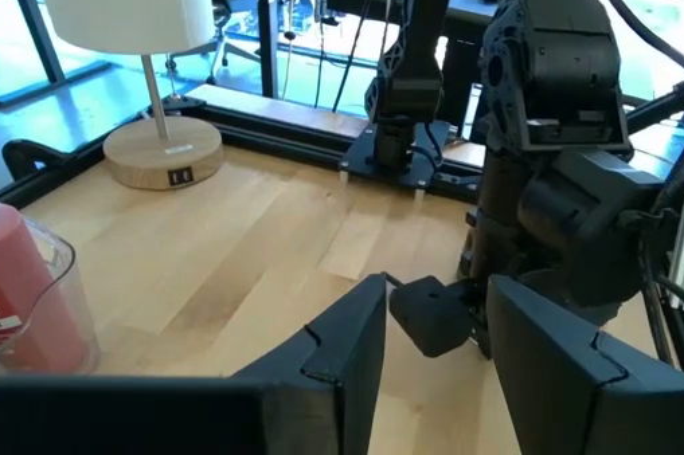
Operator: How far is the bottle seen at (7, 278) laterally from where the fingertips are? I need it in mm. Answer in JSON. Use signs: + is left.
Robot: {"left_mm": 254}
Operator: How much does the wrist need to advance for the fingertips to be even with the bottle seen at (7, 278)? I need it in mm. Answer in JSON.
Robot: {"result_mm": 143}
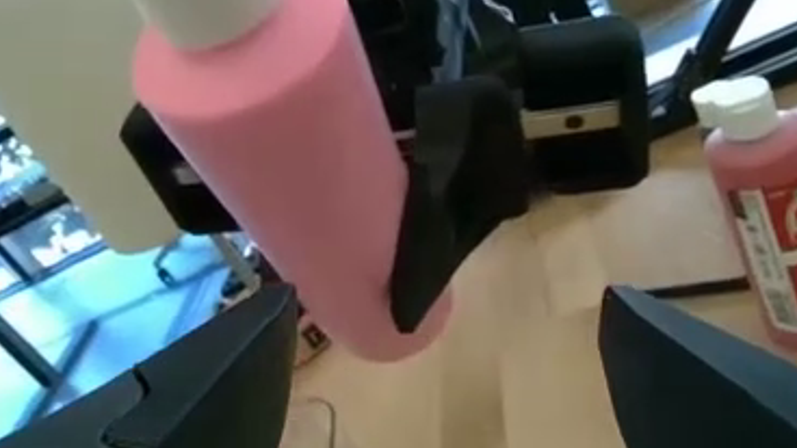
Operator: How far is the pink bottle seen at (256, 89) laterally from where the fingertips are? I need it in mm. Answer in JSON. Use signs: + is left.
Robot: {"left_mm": 34}
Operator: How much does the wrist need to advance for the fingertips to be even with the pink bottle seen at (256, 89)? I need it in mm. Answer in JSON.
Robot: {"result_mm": 35}
